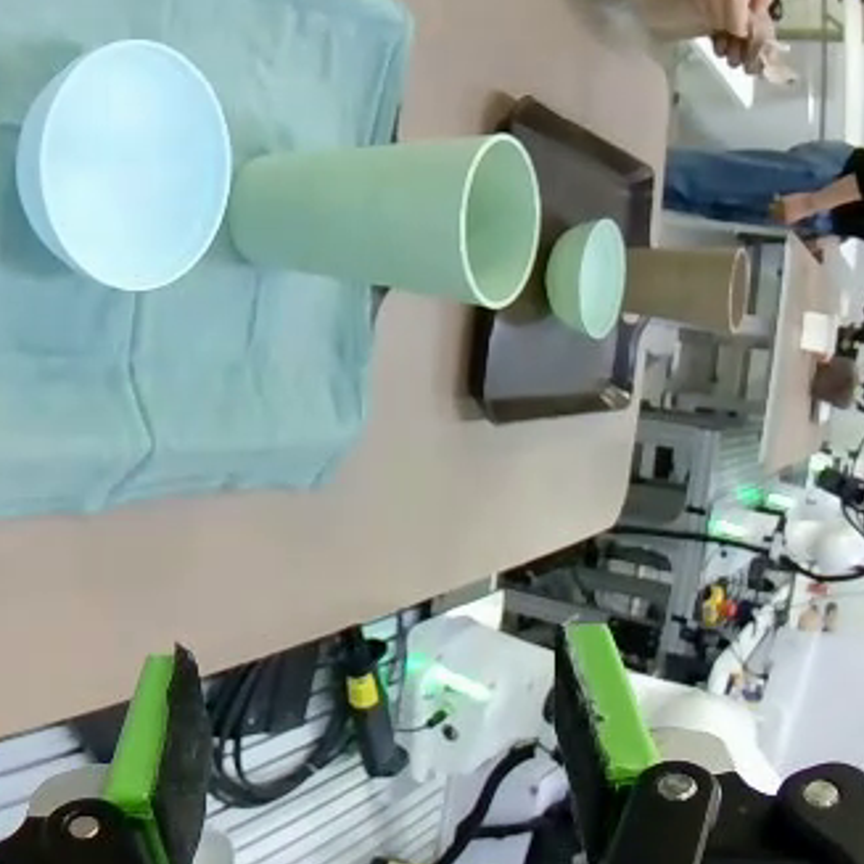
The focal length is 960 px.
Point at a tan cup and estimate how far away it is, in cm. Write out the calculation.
Position in the image: (680, 284)
Edges: (686, 249), (686, 323)
Span in pixels = 323 − 249 = 74 px
Physical span ≈ 7.7 cm
Distance from the camera = focal length × physical span / span in pixels = 960 × 7.7 / 74 = 99.9 cm
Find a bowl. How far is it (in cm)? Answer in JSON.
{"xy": [122, 165], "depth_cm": 44.5}
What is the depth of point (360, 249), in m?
0.481
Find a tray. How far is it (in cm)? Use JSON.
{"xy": [532, 368], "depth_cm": 93.5}
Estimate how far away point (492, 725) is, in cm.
109.3
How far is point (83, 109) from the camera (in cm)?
42.6
